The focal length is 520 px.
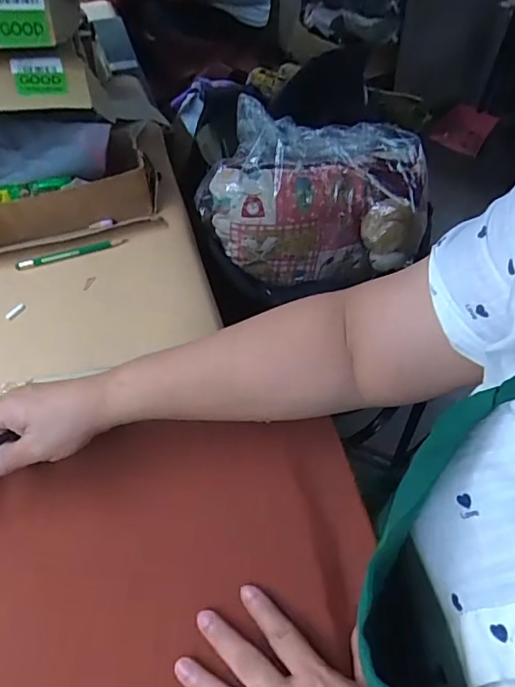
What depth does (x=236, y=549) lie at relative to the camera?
14.59 inches

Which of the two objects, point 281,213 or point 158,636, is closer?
point 158,636

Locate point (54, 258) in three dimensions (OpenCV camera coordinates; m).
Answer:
(-0.220, -0.093, 0.568)

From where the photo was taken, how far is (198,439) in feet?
1.286

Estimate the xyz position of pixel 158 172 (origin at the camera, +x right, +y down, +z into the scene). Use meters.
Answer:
(-0.124, -0.215, 0.656)

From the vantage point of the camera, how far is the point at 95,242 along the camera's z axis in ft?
1.885

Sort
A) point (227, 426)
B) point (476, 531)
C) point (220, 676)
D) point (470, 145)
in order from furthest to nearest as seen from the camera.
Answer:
point (470, 145) > point (227, 426) > point (220, 676) > point (476, 531)

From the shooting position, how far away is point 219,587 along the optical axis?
36.0 cm

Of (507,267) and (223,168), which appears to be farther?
(223,168)

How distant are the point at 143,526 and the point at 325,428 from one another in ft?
0.498

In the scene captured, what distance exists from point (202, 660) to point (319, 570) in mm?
97

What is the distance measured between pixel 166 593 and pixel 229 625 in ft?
0.154

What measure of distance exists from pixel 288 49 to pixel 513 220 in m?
2.711

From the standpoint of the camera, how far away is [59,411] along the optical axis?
0.367 m

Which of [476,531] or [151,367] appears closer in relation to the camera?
[476,531]

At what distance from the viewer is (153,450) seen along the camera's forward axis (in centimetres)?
38.4

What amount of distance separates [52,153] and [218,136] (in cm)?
25.4

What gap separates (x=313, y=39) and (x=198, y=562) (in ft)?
7.776

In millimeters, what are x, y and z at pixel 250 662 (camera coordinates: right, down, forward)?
(-5, 196, 322)

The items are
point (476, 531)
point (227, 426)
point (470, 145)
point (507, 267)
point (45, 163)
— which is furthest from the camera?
point (470, 145)

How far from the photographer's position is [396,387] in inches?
14.00

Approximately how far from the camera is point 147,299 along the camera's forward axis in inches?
23.01

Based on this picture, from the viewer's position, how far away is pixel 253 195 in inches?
22.72
